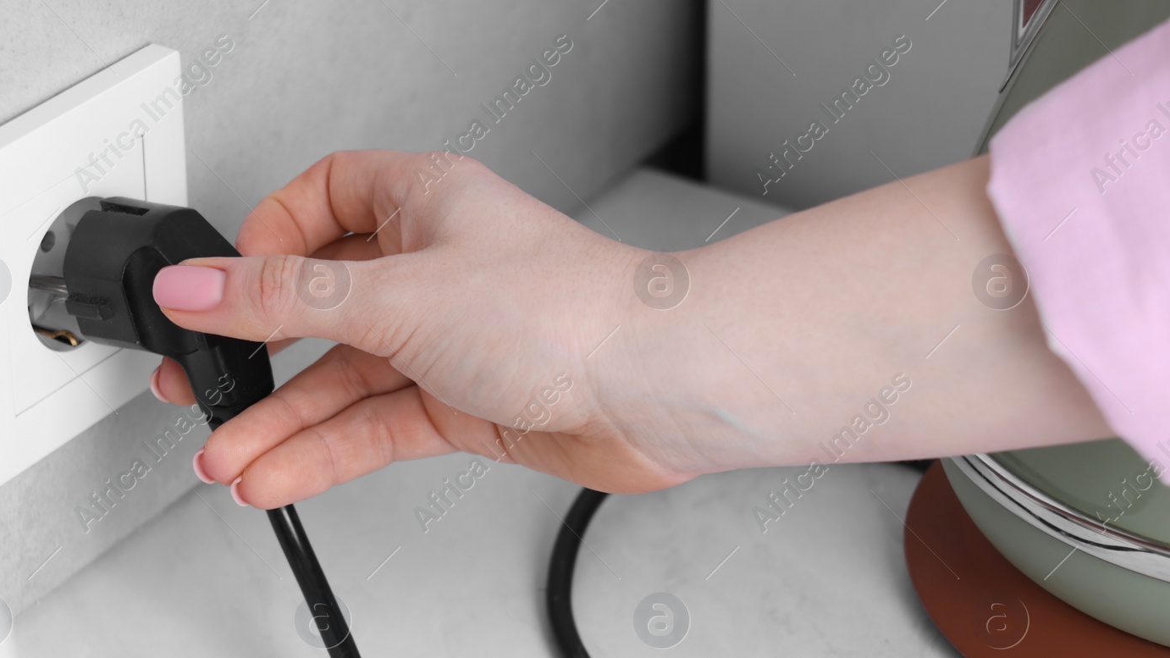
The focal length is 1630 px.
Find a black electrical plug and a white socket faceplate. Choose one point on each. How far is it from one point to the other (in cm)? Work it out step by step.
Black electrical plug: at (133, 306), depth ~ 38.4 cm
White socket faceplate: at (0, 257), depth ~ 37.3 cm
Gap in the image plane ~ 3.0 cm
Depth gap = 38.4 - 37.3 = 1.1 cm
Total distance = sqrt(gap in the image plane**2 + depth gap**2) = sqrt(3.0**2 + 1.1**2) = 3.2 cm
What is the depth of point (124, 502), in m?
0.457
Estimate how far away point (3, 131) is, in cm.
36.6
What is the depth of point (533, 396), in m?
0.405
